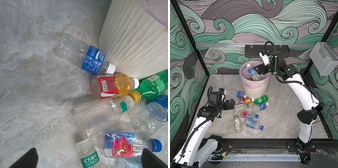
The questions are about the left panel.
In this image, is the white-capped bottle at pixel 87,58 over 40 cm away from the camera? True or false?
False.

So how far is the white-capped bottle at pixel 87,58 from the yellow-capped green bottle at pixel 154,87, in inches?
That's roughly 8.1 in.

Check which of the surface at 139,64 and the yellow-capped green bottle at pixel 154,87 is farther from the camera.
Probably the yellow-capped green bottle at pixel 154,87.

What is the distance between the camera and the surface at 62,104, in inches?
11.3 in.

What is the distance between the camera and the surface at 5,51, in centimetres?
Roughly 30.0 cm.

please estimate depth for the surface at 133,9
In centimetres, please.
Roughly 19.1 cm from the viewpoint.

